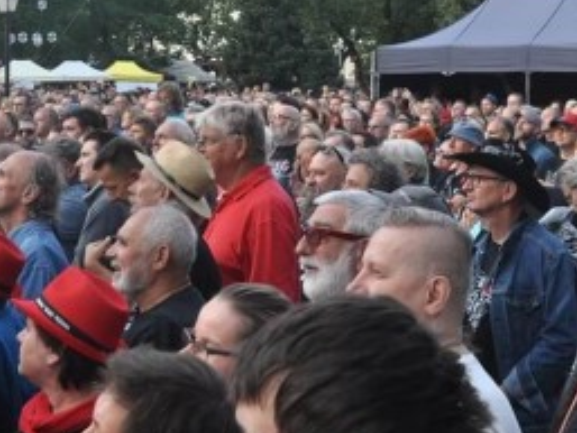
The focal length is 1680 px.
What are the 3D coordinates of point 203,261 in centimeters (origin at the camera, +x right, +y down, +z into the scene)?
(-33, 17, 649)

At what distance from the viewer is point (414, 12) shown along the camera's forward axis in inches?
2368

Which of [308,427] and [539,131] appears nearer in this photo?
[308,427]

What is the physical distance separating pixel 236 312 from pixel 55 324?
46 cm

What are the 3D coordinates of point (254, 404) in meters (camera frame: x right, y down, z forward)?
(-0.05, 0.26, 2.29)

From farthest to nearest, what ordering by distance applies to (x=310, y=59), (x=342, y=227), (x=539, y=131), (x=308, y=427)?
(x=310, y=59) > (x=539, y=131) > (x=342, y=227) > (x=308, y=427)

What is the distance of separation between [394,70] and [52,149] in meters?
21.5

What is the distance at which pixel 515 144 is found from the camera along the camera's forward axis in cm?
1478

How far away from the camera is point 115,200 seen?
819 centimetres

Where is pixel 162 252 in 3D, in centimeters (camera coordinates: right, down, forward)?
(-43, 12, 576)

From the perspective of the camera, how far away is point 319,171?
954 cm

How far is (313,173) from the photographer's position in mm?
9663

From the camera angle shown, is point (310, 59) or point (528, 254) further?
point (310, 59)

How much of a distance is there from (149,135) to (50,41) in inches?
2252

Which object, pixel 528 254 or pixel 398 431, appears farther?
pixel 528 254

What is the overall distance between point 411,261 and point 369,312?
6.27 ft

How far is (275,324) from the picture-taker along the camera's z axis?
93.4 inches

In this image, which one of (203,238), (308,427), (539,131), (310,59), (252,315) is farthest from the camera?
(310,59)

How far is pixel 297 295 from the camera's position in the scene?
23.8ft

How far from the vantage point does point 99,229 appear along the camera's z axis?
7.97 m

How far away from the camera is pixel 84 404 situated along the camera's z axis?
13.8 feet

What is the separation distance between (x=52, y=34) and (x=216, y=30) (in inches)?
363

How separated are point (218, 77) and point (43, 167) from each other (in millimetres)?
56798
